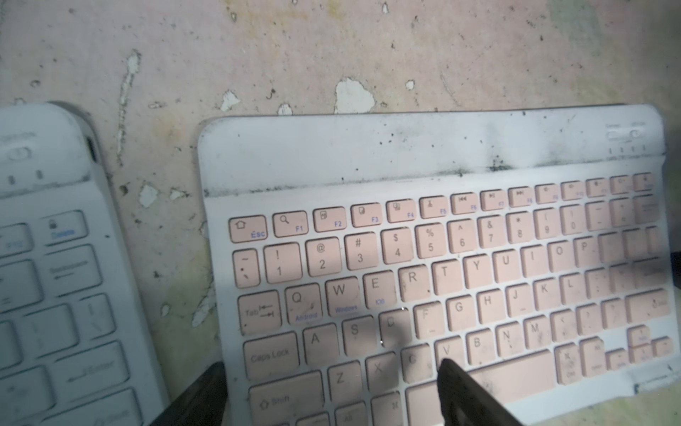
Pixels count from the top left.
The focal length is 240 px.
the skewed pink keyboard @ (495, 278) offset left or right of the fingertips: Right by 8 cm.
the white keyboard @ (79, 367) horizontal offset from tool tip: Left by 9 cm.
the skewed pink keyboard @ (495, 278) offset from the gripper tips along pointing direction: 3 cm.
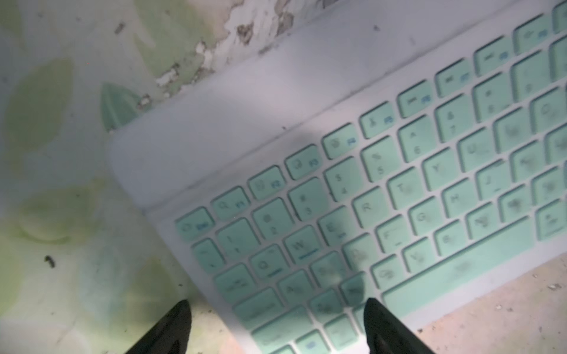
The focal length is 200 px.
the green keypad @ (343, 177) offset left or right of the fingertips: Right by 3 cm.
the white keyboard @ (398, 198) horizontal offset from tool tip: Right by 6 cm.
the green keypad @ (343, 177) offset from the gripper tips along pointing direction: 2 cm.
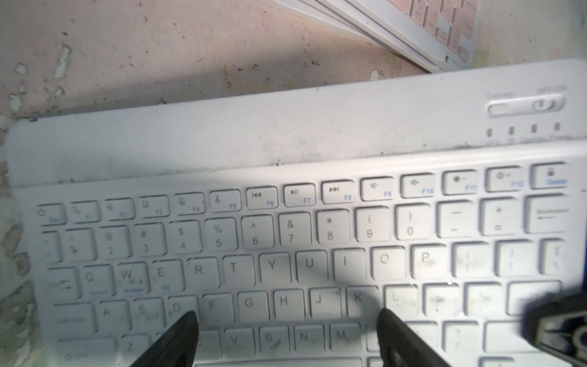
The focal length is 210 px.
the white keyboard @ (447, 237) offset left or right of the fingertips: Right by 7 cm.
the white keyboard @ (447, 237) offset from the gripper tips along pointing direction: 1 cm.
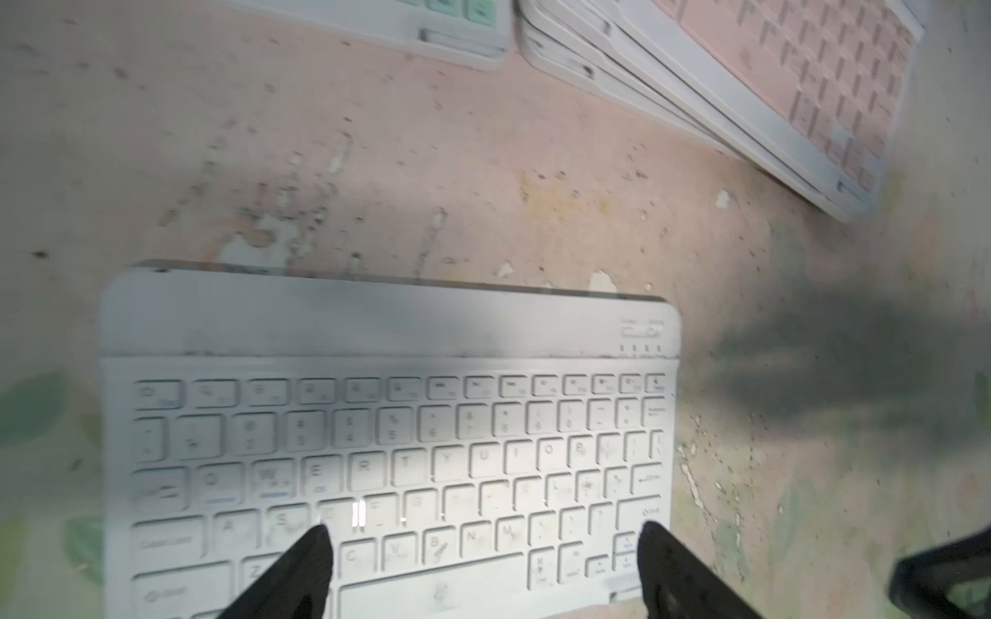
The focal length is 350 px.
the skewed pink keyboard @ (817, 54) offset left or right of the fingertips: Right by 18 cm.
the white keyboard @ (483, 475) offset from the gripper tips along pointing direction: 5 cm.
